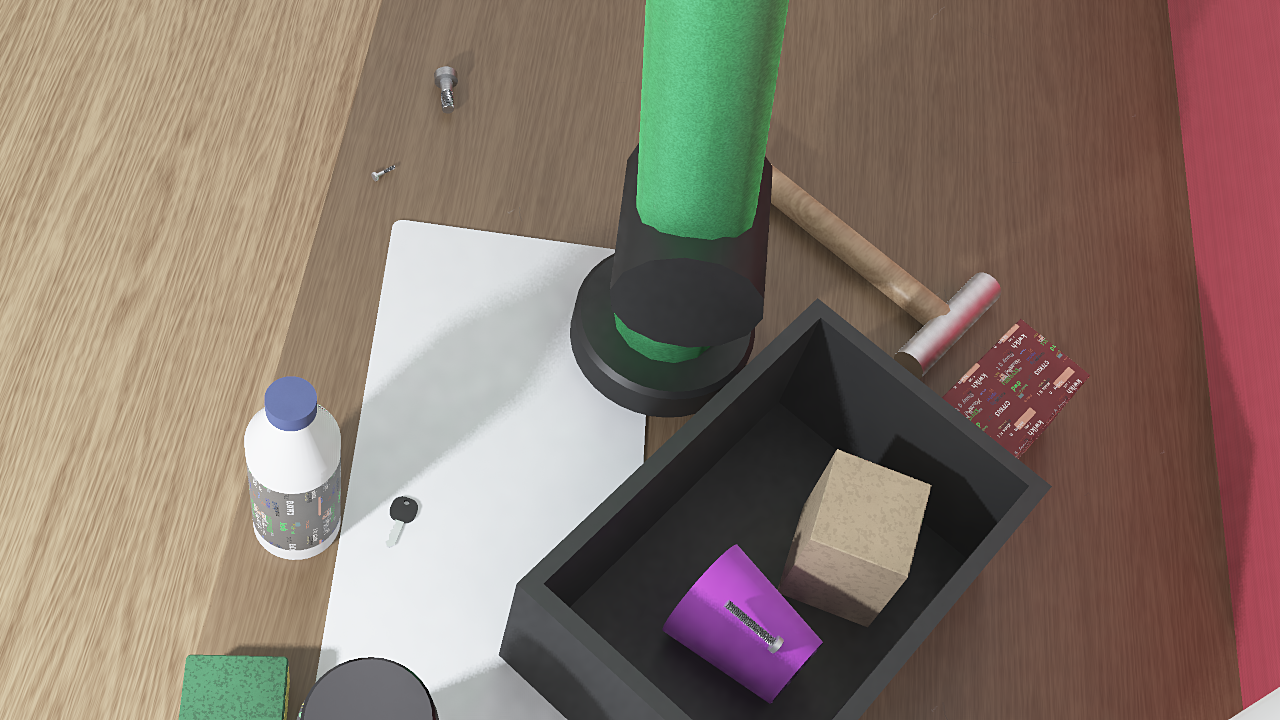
- Give the depth of the key at (401,516) relative to the camera. A rough figure will do.
- 103 cm
- Report the depth value at point (814,233). A rough figure will do.
- 121 cm
- How far is the box at (855,538) to the key at (401,516)? A rough figure will do.
- 31 cm
- the bottle at (294,471) or the hammer at (891,279) nearer to camera
- the bottle
- Depth estimate for point (488,365), please. A rough figure will do.
- 111 cm
- What's the depth of point (1038,704) in this frame? A rough figure will do.
- 104 cm
- How far is point (253,335) from me, looking through this camera? A rough figure will do.
- 201 cm
- Depth estimate for the box at (855,538), please. A rough figure will do.
- 98 cm
